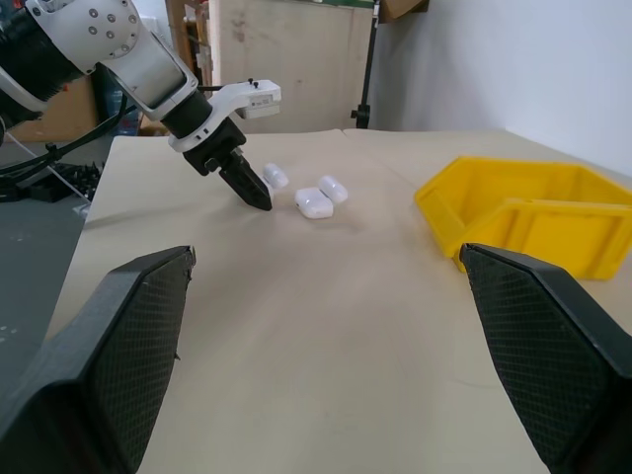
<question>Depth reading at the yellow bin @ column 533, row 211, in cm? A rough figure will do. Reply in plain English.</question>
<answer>About 34 cm.</answer>
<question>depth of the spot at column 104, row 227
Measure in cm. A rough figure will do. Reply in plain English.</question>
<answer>The depth is 40 cm.</answer>
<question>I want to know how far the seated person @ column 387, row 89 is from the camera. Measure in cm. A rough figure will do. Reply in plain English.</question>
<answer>No seated person in view, so I can't say.</answer>
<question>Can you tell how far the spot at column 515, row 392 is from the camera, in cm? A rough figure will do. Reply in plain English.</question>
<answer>The camera is 8 cm from the spot at column 515, row 392.</answer>
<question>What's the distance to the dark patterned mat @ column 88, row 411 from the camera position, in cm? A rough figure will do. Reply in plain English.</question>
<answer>The camera can't see the dark patterned mat from here.</answer>
